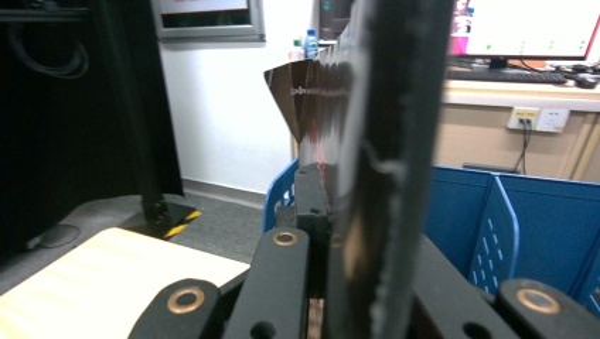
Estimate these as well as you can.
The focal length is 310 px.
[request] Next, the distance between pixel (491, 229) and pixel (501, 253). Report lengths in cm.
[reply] 3.4 cm.
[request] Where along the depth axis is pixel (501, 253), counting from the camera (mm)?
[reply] 204 mm.
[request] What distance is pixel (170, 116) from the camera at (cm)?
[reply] 151.9 cm.
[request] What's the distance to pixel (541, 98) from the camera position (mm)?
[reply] 1146 mm.
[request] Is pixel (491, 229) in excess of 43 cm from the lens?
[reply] No.
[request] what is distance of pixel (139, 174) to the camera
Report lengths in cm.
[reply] 158.6 cm.
